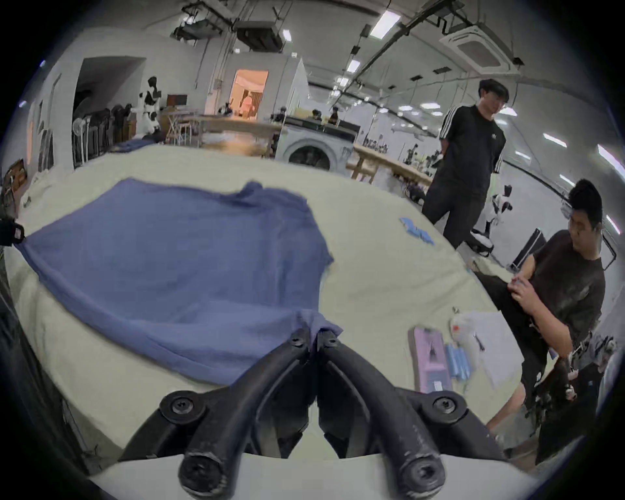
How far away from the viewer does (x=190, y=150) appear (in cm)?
78.5

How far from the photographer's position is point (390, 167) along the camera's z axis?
1393 mm

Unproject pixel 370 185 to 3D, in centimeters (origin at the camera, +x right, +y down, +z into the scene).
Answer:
(35.4, -39.4, 104.1)

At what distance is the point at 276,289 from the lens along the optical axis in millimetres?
259

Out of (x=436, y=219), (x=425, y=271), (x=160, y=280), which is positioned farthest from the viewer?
(x=436, y=219)

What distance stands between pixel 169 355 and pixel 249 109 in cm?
701.3

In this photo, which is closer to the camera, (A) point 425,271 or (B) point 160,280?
(B) point 160,280

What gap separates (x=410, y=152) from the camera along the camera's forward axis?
5201 mm

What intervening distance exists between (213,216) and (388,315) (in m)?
0.388

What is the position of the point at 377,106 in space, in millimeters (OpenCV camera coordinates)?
(2649, -5895, 5783)

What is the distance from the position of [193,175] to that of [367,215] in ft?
2.036

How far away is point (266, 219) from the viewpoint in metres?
0.383

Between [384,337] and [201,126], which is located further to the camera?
[201,126]

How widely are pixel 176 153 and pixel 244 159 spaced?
37.2 cm

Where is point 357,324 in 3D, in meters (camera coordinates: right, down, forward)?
(0.068, 0.112, 0.259)

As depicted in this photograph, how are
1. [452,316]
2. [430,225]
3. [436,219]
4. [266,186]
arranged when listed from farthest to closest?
[436,219] > [430,225] > [266,186] > [452,316]

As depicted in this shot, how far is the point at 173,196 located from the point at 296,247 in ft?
1.110

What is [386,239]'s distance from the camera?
1.685 ft

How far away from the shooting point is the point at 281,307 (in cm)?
24.2

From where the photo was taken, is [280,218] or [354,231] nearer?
[280,218]

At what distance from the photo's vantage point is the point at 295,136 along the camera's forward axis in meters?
1.257

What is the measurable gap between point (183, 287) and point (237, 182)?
429mm

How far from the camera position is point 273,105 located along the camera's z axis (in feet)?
15.121
